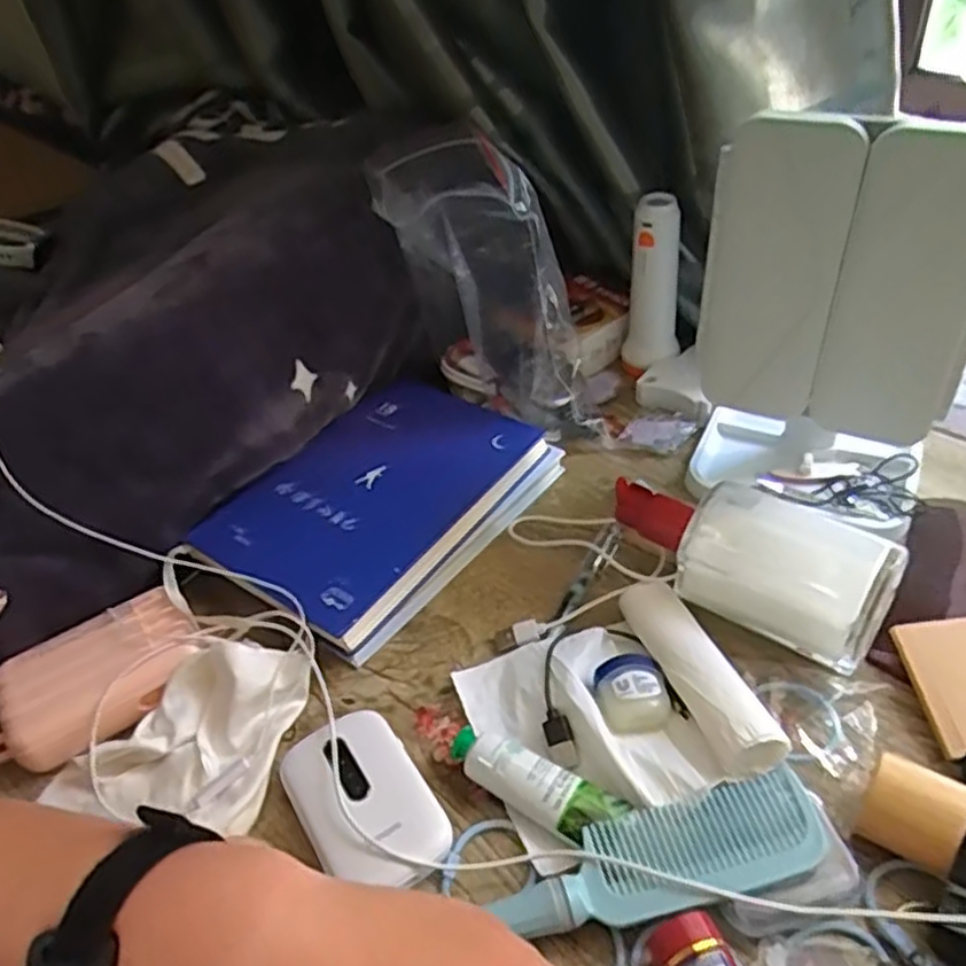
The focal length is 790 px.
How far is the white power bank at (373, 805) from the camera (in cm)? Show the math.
Opposite edges: (318, 729), (415, 884)
True size ≈ 9.0 cm
Size in pixels = √((415 − 318)² + (884 − 729)²) = 183 px
Depth = focal length × true size / size in pixels = 790 × 9.0 / 183 = 38.9 cm
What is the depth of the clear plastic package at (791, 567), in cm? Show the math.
Opposite edges: (686, 528), (886, 616)
True size ≈ 11.9 cm
Size in pixels = √((886 − 686)² + (616 − 528)²) = 219 px
Depth = focal length × true size / size in pixels = 790 × 11.9 / 219 = 42.9 cm
